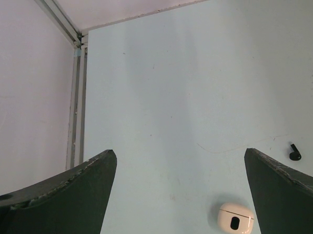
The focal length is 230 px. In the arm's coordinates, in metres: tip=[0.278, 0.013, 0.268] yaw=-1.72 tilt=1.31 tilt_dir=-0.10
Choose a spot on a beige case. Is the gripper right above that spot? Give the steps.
Beige case: at (236, 219)
Spot straight below the gripper: (210, 200)
Offset right in the image ≈ 0.040 m
Offset up in the image ≈ -0.030 m
Image right, in the arm's axes = (cos(yaw), sin(yaw)) = (cos(-1.72), sin(-1.72)) = (-0.149, -0.989)
Image up, in the arm's axes = (-sin(yaw), cos(yaw)) = (0.989, -0.149)
Move = offset right × image right + offset up × image up = 0.040 × (-0.149, -0.989) + (-0.030) × (0.989, -0.149) = (-0.036, -0.035) m
Target = tip + move = (0.278, 0.013) + (-0.036, -0.035) = (0.242, -0.022) m
Length of the move = √((-0.036)² + (-0.035)²) = 0.050 m
Lined up (within 0.02 m)? 0.050 ≥ 0.02, so no
